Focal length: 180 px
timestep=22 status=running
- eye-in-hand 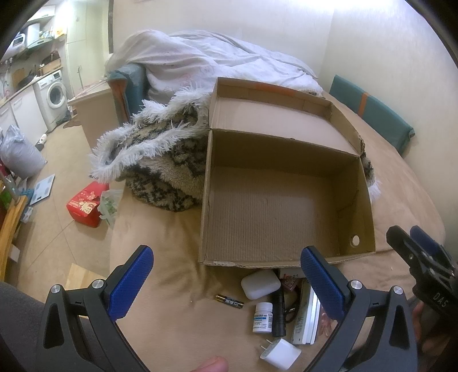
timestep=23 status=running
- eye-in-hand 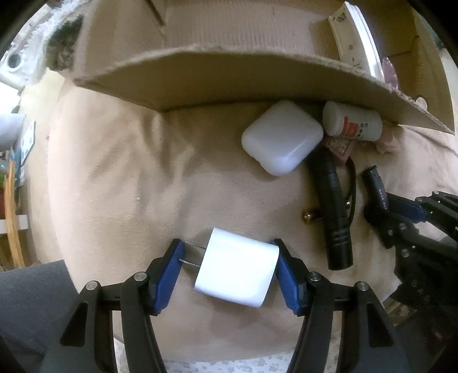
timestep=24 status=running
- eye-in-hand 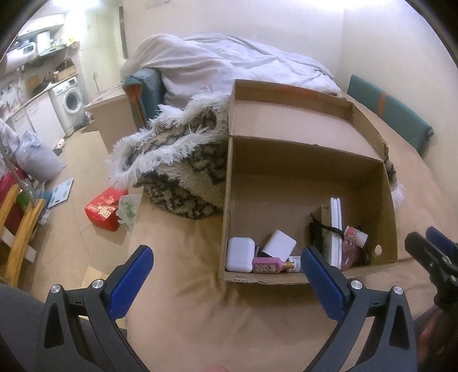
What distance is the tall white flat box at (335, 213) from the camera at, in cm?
Its depth is about 24.9 centimeters.

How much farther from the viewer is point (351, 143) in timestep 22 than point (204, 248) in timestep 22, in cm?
by 8.1 centimeters

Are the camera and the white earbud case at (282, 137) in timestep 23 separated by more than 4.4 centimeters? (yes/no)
Yes

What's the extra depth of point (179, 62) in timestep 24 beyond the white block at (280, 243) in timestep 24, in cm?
It's 17.5 centimeters deeper.

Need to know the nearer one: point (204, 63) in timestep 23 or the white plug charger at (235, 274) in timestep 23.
It looks like point (204, 63) in timestep 23 is nearer.

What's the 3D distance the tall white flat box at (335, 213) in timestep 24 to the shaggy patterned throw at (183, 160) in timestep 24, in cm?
roughly 27.5 centimeters

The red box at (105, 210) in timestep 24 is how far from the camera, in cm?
Around 75.0 centimeters.

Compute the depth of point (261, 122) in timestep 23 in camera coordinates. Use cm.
Depth: 10.4 centimeters.

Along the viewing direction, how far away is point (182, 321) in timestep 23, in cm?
Roughly 11.3 centimeters.

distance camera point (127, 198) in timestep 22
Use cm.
About 32.9 centimeters.

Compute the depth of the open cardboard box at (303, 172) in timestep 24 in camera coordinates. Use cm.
About 29.5 centimeters.

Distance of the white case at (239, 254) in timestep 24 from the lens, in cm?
About 25.0 centimeters from the camera.

